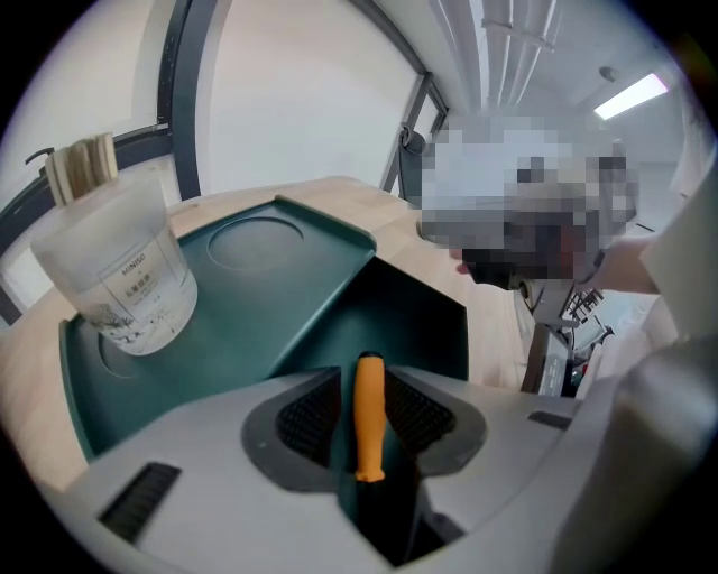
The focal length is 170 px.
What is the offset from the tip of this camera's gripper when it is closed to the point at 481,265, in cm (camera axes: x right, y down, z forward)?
(10.1, -7.2, 2.0)

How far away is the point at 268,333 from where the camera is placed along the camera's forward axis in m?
0.08

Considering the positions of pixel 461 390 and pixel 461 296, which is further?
pixel 461 296

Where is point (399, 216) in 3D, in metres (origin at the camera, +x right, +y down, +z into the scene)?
(0.118, -0.196, 0.448)

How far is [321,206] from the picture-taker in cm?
36.7

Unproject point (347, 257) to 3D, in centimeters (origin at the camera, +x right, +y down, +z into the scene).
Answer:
(-0.9, -2.5, 14.0)

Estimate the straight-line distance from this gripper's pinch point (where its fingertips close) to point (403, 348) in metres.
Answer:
0.07

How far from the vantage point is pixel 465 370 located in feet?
0.35

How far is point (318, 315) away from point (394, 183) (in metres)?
1.81

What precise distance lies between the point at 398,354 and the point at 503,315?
0.24 metres

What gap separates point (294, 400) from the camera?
0.216ft

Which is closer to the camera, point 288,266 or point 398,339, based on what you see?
point 288,266

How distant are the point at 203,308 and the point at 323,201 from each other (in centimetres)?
39.6

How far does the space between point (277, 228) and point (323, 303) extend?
3.78 inches

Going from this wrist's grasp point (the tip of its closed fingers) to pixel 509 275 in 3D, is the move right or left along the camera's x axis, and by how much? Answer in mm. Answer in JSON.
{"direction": "right", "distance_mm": 131}

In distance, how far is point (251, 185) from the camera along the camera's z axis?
0.62 m

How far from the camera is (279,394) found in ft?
0.22

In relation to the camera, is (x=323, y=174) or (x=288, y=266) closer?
(x=288, y=266)

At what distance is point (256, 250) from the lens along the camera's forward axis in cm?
11.9

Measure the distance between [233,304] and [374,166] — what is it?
1571 millimetres

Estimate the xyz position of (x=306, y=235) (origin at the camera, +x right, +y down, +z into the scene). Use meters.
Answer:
(-0.047, -0.047, 0.148)

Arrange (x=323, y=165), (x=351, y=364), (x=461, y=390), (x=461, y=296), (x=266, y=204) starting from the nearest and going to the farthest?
(x=461, y=390), (x=351, y=364), (x=266, y=204), (x=461, y=296), (x=323, y=165)

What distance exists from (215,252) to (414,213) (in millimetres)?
546

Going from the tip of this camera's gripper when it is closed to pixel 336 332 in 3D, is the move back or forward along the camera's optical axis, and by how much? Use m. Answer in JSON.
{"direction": "forward", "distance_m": 0.054}

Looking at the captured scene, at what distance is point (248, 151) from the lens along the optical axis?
50.9 centimetres

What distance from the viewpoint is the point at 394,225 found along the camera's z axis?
0.39 m

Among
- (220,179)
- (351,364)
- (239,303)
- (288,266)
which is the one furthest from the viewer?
(220,179)
